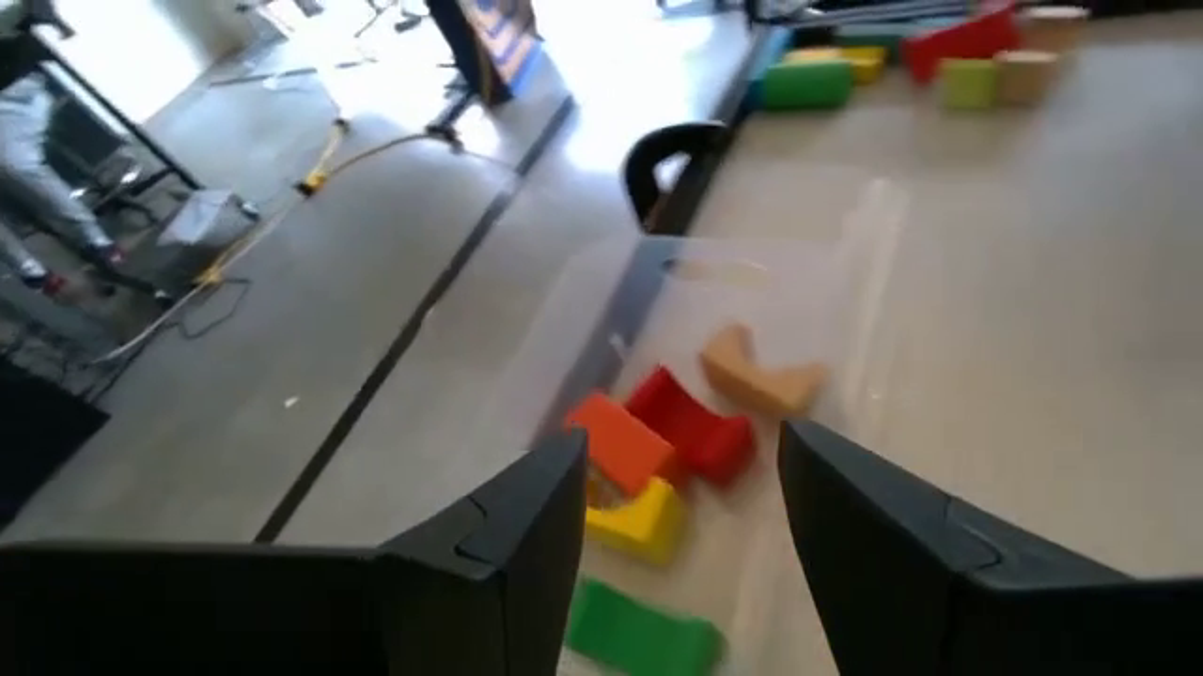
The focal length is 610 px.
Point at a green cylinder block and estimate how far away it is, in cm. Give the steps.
Location: (803, 85)
Edges: (761, 86), (851, 82)
Size in pixels = √((851 - 761)² + (86 - 82)²) = 90 px
True size ≈ 6.5 cm
Depth = focal length × true size / size in pixels = 610 × 6.5 / 90 = 44.1 cm
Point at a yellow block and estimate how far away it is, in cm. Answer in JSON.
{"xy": [641, 526], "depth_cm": 25.5}
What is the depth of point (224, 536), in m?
1.635
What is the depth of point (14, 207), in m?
2.460
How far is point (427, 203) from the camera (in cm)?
237.1
